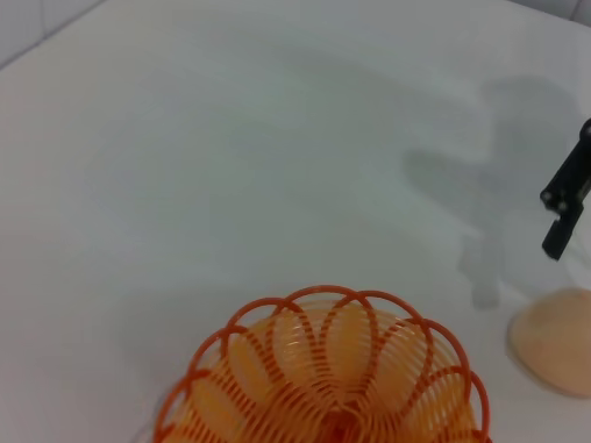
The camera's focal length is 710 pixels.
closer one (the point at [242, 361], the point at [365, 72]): point at [242, 361]
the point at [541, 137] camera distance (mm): 581
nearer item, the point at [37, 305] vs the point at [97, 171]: point at [37, 305]
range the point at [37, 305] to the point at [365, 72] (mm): 350
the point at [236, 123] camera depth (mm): 515
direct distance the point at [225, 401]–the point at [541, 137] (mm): 374
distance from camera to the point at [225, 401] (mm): 328
